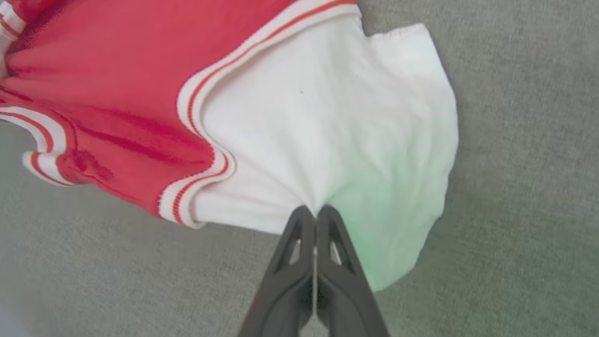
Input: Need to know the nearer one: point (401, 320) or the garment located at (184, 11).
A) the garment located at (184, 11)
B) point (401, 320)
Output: B) point (401, 320)
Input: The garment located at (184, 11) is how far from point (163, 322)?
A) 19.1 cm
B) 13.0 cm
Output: A) 19.1 cm
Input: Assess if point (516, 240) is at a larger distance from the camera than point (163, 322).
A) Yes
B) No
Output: B) No
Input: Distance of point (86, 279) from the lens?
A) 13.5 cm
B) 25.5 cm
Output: B) 25.5 cm
